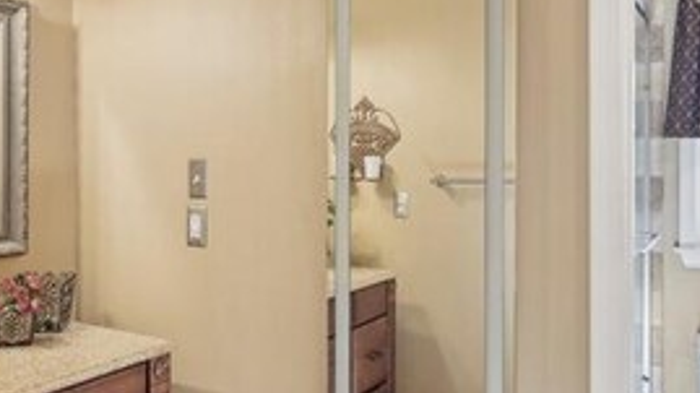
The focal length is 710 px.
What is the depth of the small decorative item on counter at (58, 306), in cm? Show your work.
Endpoints: (61, 270), (53, 333)
Physical size ≈ 18.4 cm
Size in pixels = √((61 - 53)² + (333 - 270)²) = 64 px
Depth = focal length × physical size / size in pixels = 710 × 18.4 / 64 = 204.1 cm
